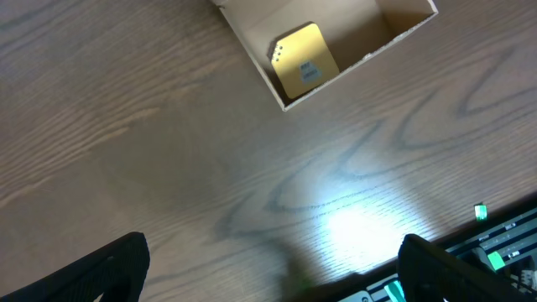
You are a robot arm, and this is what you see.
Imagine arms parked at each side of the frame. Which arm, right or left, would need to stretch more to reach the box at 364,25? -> left
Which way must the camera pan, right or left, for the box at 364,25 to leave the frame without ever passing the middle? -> left
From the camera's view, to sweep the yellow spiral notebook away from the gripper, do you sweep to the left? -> no
